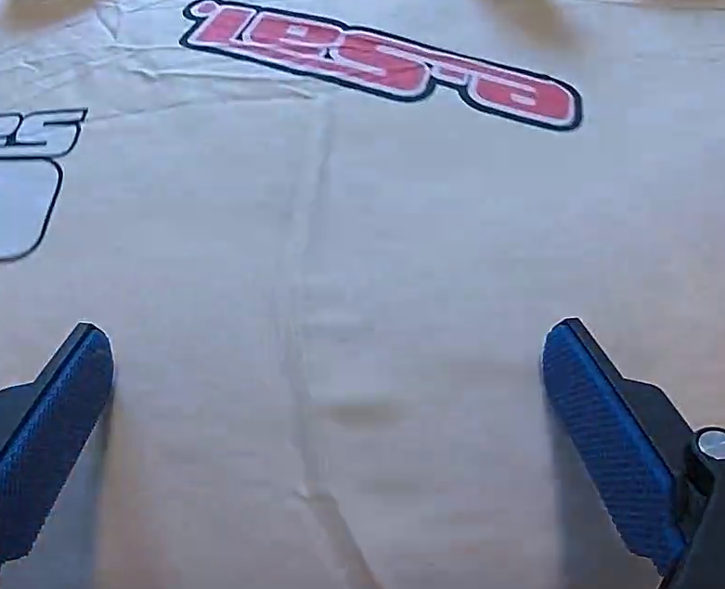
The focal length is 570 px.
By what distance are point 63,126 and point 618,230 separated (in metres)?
0.169

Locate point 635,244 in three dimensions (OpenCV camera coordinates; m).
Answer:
(0.073, -0.010, 0.141)

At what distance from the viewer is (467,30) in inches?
7.41

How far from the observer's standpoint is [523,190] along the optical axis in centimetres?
14.9

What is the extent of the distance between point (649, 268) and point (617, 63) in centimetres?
9.0

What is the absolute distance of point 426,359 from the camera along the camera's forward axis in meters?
0.125

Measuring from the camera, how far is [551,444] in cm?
11.6

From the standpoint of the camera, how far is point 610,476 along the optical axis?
0.091 m

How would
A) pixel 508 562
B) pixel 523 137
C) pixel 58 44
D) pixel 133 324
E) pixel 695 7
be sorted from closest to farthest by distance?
1. pixel 508 562
2. pixel 133 324
3. pixel 523 137
4. pixel 58 44
5. pixel 695 7

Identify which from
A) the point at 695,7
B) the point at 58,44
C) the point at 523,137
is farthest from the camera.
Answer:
the point at 695,7

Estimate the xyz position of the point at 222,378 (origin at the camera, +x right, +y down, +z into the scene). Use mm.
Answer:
(-30, 19, 121)

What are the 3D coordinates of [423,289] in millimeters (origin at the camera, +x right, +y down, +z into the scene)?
(14, -1, 133)

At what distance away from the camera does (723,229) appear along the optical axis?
5.61 inches

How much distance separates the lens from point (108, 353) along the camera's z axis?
0.117 m

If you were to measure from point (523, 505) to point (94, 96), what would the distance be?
17.2 cm

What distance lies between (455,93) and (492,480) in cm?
11.6

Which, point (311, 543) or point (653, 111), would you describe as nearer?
point (311, 543)

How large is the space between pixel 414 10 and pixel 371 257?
0.369 feet

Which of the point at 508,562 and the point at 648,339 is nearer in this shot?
the point at 508,562

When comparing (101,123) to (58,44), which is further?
(58,44)

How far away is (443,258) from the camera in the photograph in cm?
13.8

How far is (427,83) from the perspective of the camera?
17.1 cm

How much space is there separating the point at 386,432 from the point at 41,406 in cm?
6.7
